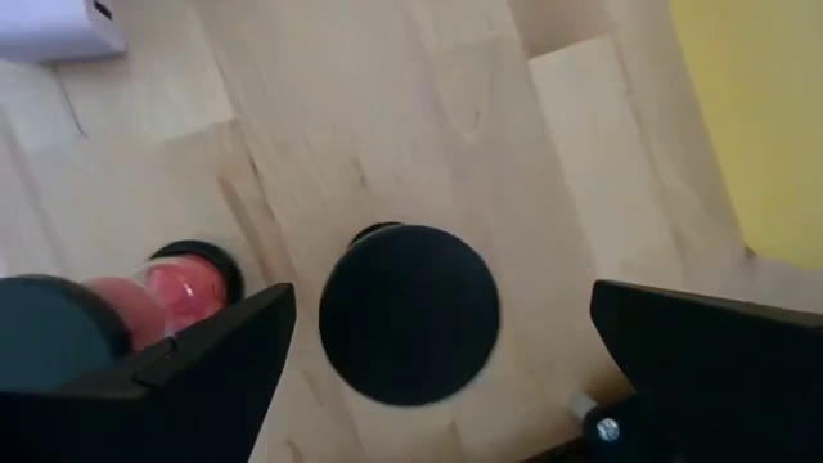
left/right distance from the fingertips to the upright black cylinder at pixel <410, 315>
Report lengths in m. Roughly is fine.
left: 0.01 meters
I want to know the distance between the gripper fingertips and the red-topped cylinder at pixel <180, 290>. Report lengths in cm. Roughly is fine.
about 11 centimeters
